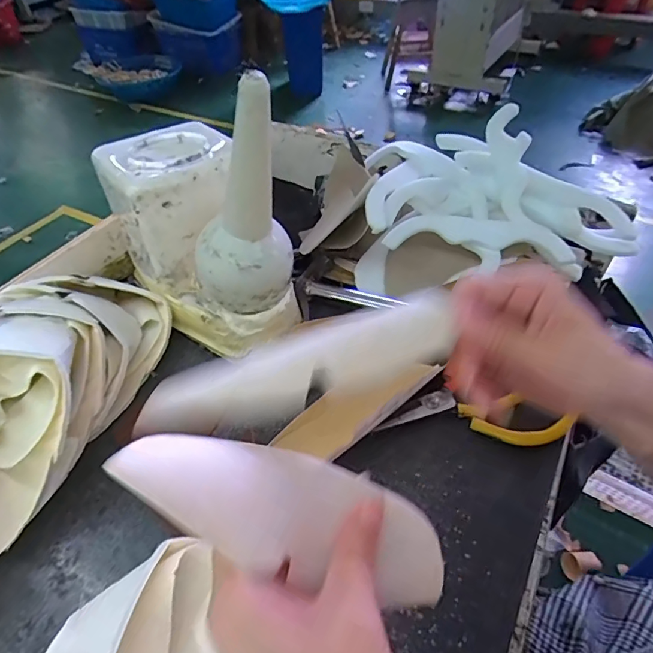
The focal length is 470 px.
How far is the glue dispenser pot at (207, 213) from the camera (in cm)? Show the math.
Edges: (180, 124), (263, 343)
Real size ≈ 23.1 cm
Size in the image = sqrt((263 - 180)^2 + (343 - 124)^2) = 234 px
Depth = focal length * real size / size in the image = 470 * 23.1 / 234 = 46.4 cm
